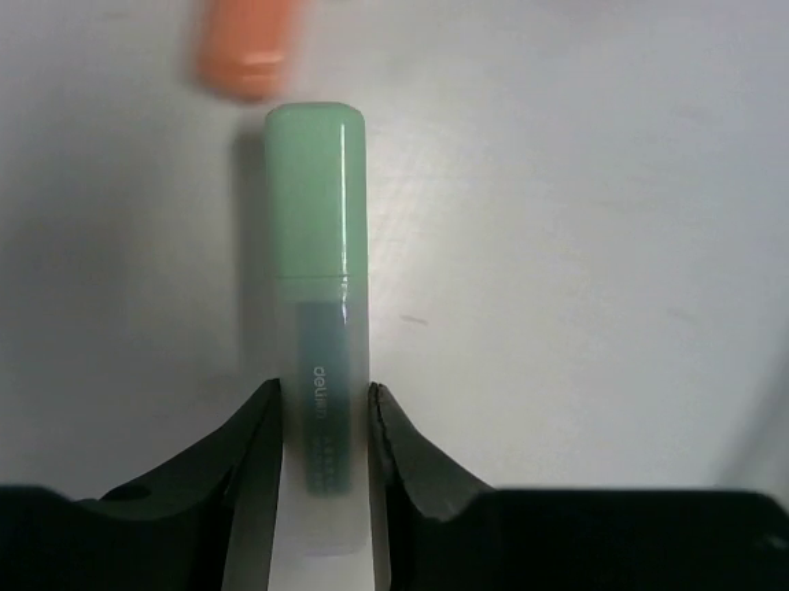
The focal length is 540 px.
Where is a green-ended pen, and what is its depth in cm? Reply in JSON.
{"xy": [314, 140], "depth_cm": 12.1}
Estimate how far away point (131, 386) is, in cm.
15.7
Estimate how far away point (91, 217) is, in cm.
14.6
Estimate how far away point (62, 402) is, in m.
0.154
